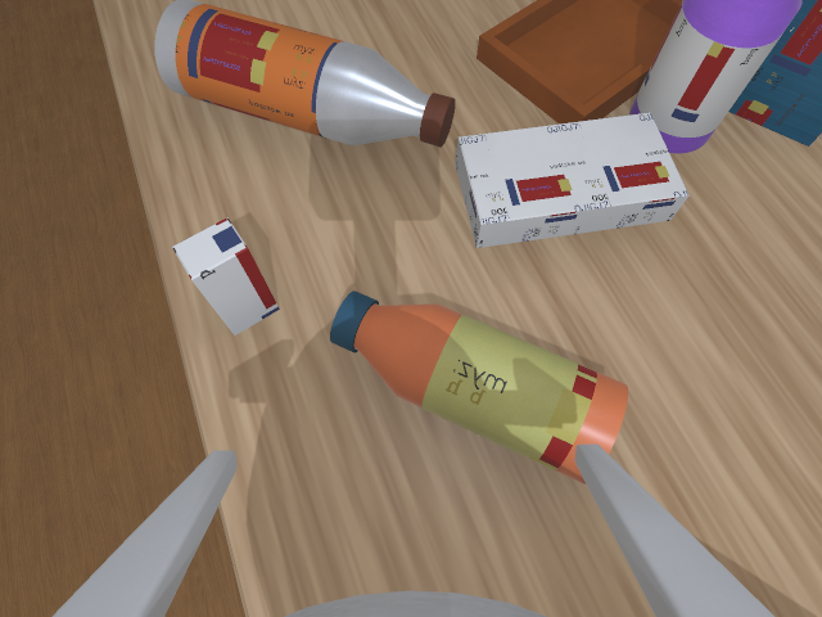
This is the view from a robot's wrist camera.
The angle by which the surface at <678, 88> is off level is 90 degrees.
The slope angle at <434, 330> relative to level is 8 degrees.
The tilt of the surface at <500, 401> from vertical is 57 degrees.
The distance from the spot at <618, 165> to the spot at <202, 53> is 26 cm.
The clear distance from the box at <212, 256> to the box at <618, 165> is 12 cm.
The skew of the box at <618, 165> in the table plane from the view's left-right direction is 9 degrees.
